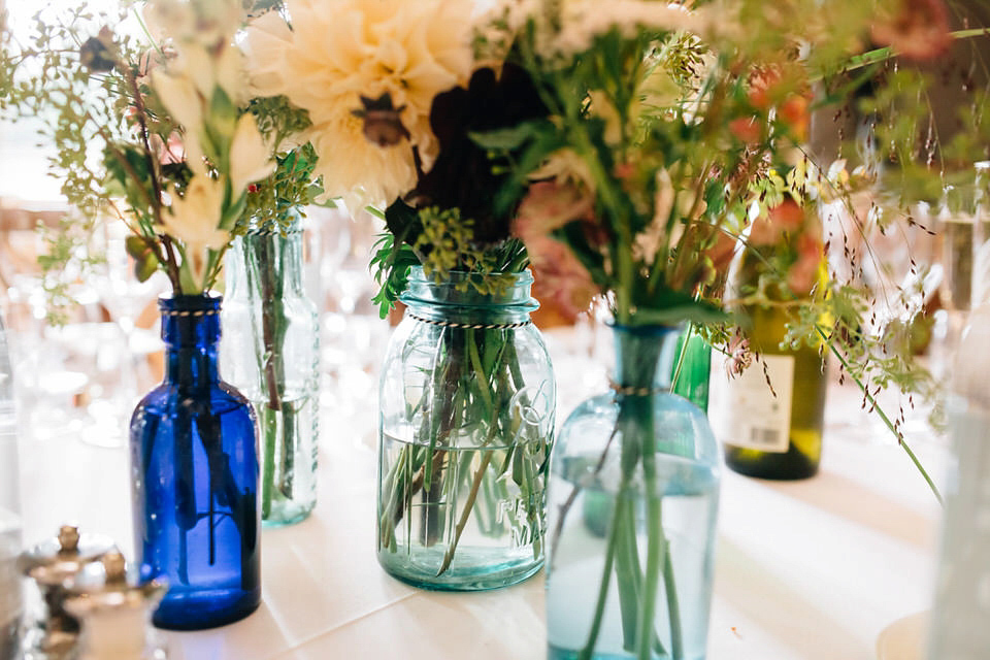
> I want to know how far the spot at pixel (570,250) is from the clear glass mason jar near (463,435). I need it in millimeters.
177
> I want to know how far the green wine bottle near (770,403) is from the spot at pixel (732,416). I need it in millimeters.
34
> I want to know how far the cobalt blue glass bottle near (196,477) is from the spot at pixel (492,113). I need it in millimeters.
251
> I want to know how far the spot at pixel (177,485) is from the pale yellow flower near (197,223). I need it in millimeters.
150
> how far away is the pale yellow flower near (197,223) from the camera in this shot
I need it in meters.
0.558
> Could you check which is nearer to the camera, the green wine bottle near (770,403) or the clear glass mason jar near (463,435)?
clear glass mason jar
